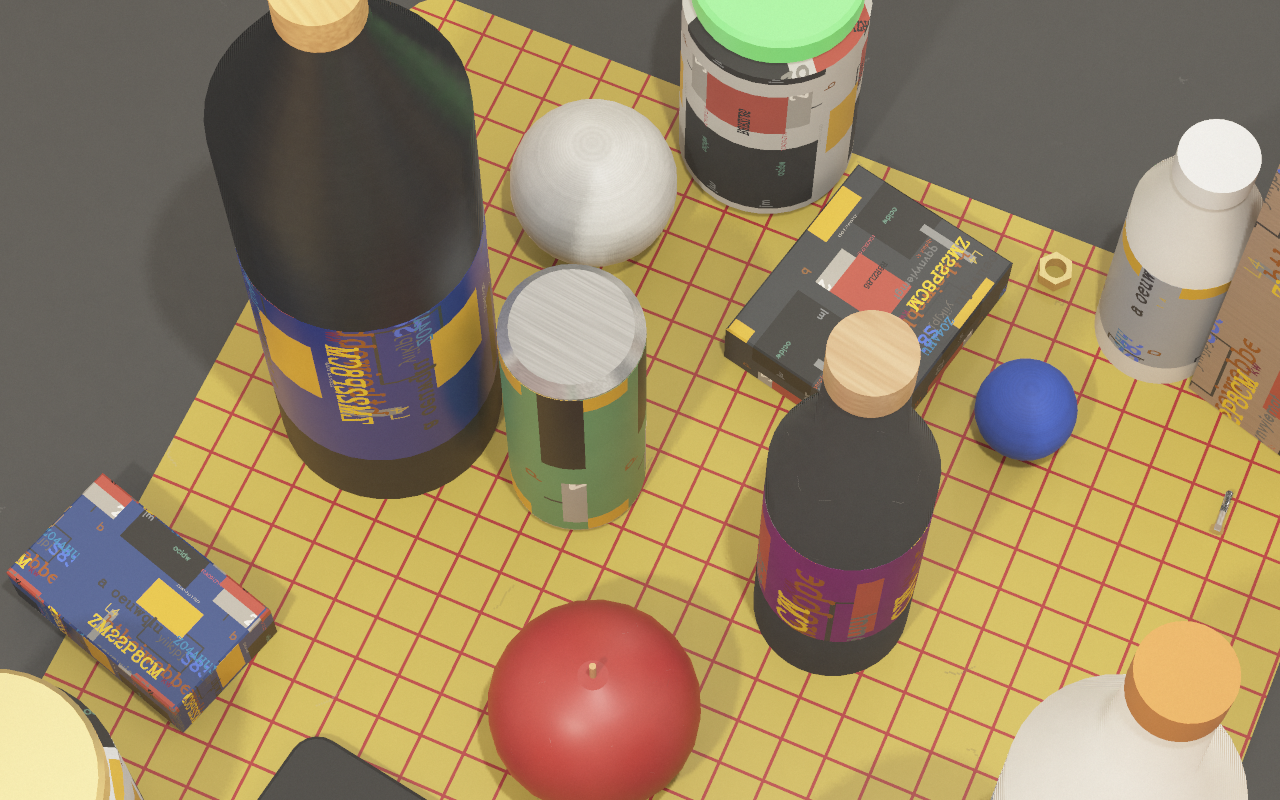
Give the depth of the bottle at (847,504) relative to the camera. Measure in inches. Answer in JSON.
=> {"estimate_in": 40.0}
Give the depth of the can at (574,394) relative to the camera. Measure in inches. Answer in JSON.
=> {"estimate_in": 41.8}
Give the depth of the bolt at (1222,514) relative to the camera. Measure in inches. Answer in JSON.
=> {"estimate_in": 46.4}
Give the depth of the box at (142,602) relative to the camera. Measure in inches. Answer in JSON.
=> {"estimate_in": 44.9}
